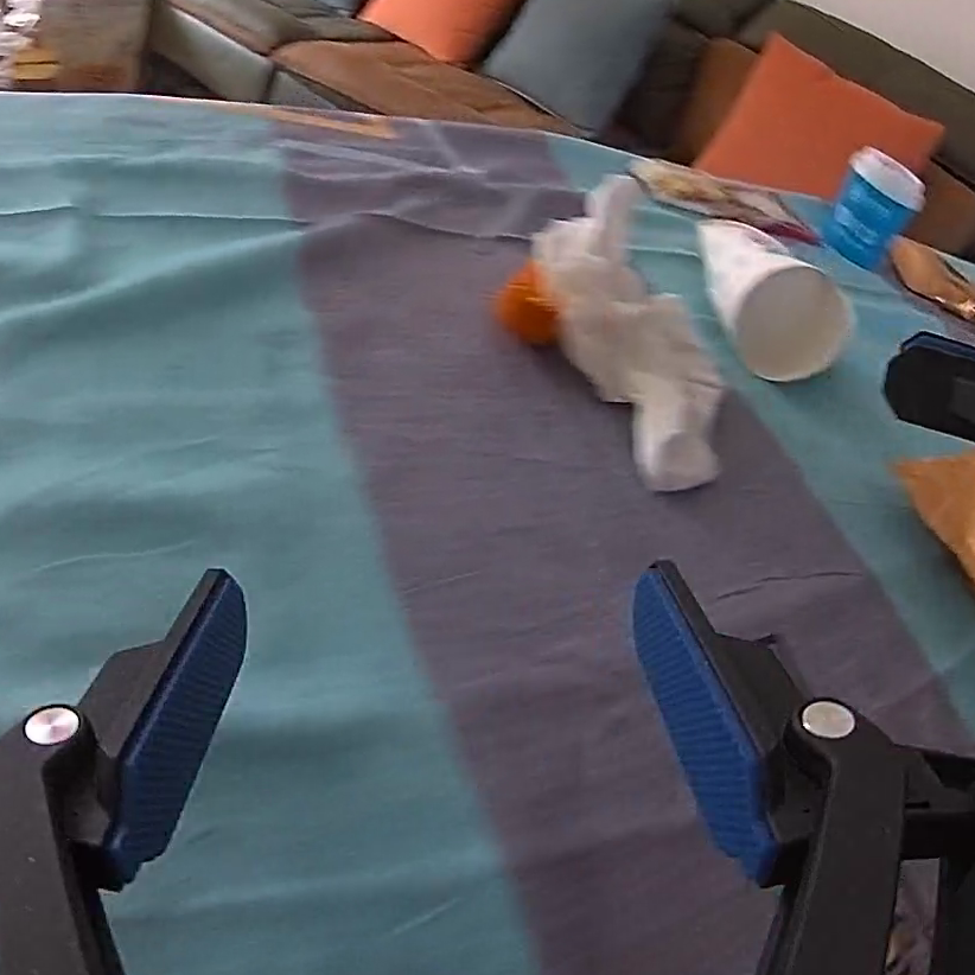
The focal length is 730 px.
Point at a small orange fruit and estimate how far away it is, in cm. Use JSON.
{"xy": [529, 307], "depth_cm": 25.4}
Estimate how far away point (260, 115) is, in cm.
36.3
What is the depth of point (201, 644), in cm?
9.3
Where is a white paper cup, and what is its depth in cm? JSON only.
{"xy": [775, 307], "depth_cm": 28.6}
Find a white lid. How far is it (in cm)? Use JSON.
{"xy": [890, 170], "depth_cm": 43.0}
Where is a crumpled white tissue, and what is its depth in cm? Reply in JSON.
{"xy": [637, 338], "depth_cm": 24.7}
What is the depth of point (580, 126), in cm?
152.1
